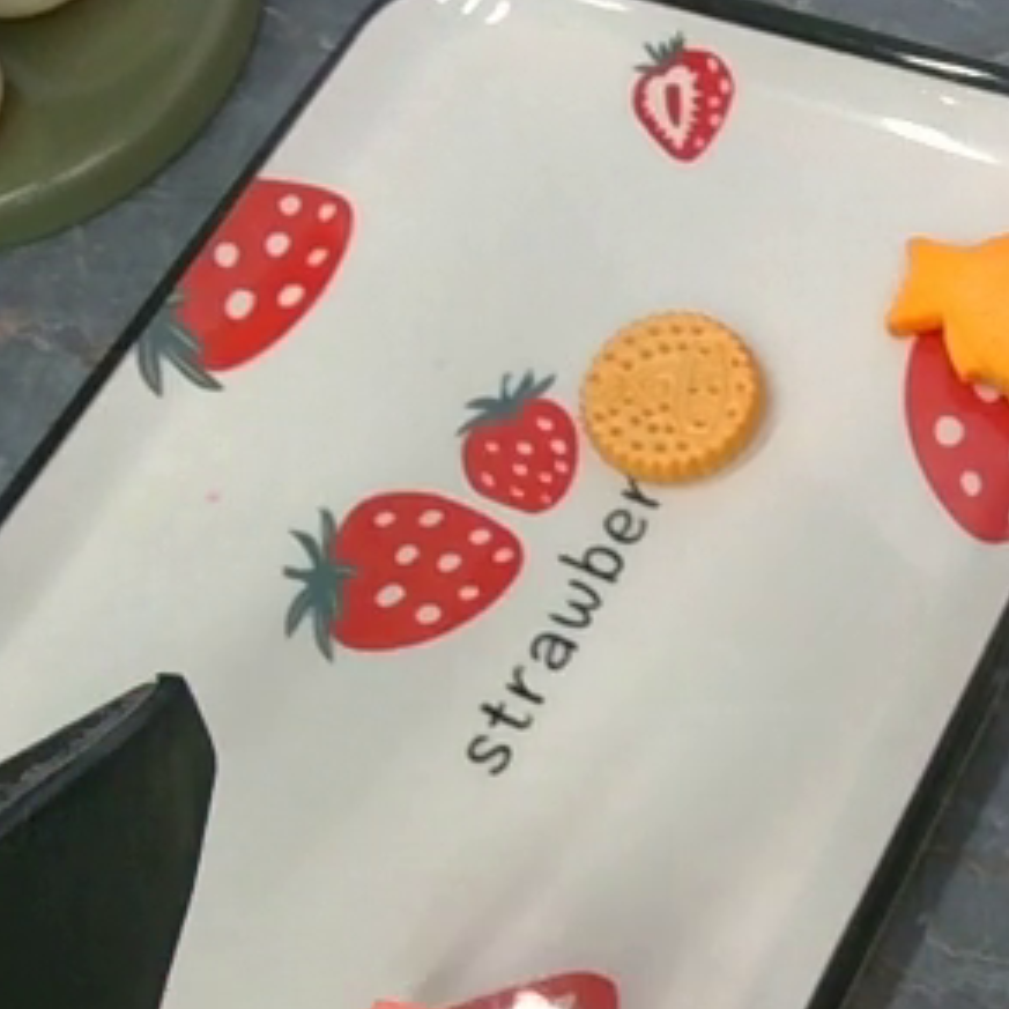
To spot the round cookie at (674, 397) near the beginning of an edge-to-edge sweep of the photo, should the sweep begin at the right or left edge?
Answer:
right
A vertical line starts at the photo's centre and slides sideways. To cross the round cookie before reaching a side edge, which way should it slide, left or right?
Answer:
right
